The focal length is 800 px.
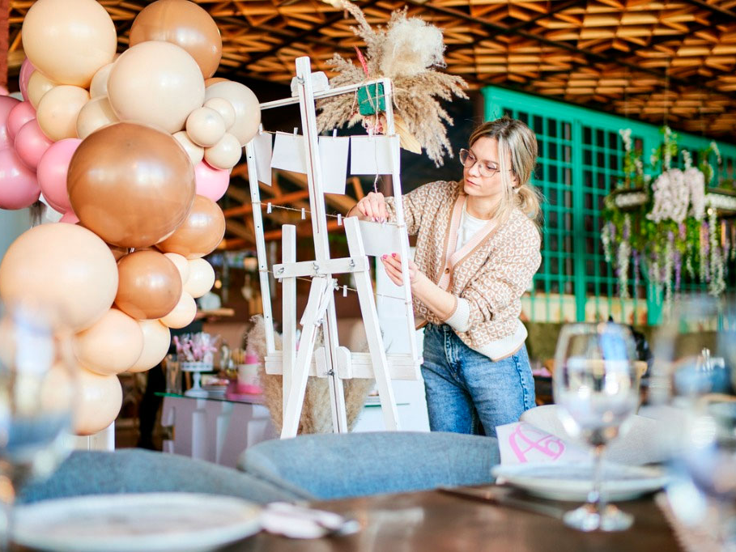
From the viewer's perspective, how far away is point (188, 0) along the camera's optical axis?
8.51 feet

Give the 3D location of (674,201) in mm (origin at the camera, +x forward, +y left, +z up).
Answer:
(5981, -2260, 552)

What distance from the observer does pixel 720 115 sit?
7746 millimetres

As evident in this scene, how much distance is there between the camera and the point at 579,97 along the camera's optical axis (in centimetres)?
725

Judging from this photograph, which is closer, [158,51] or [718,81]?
[158,51]

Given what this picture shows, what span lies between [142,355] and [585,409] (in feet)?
5.39

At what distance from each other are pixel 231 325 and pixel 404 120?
5.56 m

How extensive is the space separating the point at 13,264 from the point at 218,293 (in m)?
7.13

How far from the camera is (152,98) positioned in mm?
2132

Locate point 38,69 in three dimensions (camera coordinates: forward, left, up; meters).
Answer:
(2.41, 1.00, 0.62)

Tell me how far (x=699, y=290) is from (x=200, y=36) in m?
6.67

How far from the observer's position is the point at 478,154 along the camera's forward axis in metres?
2.24

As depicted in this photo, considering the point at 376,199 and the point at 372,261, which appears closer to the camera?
the point at 376,199

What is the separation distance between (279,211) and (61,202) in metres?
6.21

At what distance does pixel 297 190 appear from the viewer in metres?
9.21

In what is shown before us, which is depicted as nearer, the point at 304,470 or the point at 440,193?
the point at 304,470

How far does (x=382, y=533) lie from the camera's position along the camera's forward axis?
0.77 meters

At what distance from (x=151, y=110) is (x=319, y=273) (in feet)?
2.09

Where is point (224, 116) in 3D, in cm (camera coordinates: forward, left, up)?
(235, 42, 47)

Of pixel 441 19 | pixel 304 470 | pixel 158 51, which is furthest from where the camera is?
pixel 441 19

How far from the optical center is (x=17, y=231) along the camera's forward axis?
11.0 ft

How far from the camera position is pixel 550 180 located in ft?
23.4

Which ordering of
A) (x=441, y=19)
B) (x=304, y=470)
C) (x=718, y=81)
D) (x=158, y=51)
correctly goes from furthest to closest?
(x=718, y=81)
(x=441, y=19)
(x=158, y=51)
(x=304, y=470)
